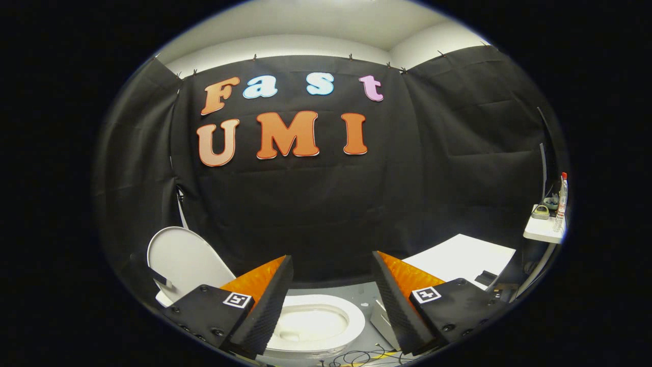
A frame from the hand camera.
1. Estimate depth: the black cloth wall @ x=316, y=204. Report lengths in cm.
113.5cm
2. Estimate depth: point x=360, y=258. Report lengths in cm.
128.2cm
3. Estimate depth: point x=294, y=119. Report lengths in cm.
102.6cm
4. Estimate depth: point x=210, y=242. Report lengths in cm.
110.6cm
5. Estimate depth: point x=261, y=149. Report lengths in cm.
100.2cm
